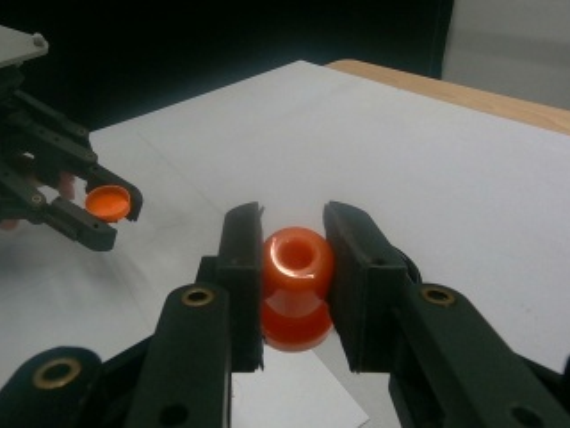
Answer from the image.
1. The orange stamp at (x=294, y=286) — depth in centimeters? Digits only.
8.9
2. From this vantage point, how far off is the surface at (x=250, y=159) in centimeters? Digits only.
38.8
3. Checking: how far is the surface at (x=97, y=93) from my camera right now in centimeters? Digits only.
58.9
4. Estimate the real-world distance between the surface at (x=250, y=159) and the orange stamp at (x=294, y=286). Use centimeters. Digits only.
31.0
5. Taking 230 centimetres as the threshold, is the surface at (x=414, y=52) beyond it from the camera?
No
